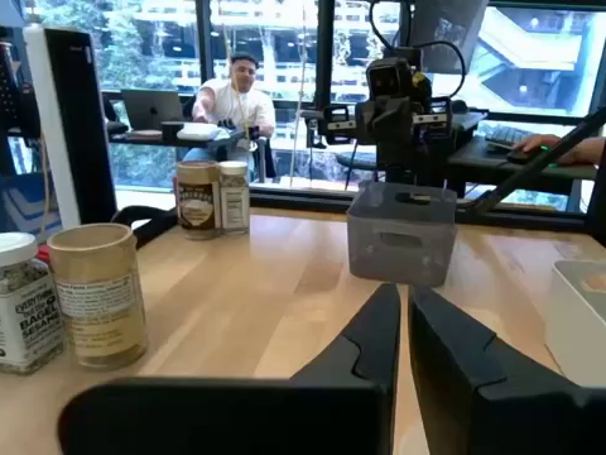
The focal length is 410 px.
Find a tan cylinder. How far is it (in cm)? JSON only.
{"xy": [92, 250], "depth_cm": 30.2}
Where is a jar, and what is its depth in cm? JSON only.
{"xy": [5, 282], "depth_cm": 30.6}
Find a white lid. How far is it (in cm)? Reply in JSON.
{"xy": [0, 250], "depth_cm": 29.9}
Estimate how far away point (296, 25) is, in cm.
304.8
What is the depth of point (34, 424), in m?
0.284
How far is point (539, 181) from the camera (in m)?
0.955
